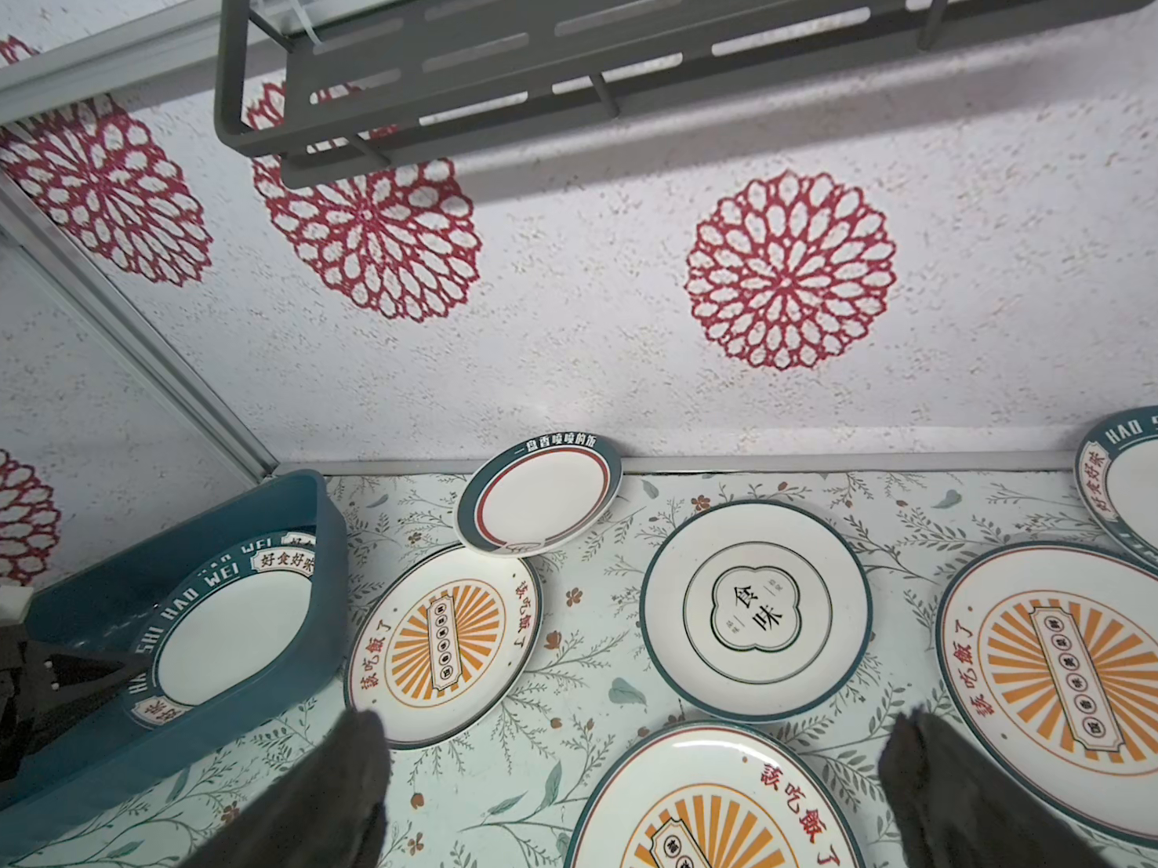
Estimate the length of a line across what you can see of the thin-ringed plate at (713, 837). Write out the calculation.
Real span ≈ 16.8 cm
Opposite edges: (577, 824), (847, 824)
Span in pixels = 847 - 577 = 270 px
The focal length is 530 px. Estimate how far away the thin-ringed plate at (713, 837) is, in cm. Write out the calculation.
Distance from the camera = focal length · real span / span in pixels = 530 · 16.8 / 270 = 33.0 cm
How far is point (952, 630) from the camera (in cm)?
37.2
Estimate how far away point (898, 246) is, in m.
0.41
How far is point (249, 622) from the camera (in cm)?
52.2
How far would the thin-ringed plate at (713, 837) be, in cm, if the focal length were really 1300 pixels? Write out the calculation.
Distance from the camera = focal length · real span / span in pixels = 1300 · 16.8 / 270 = 80.9 cm
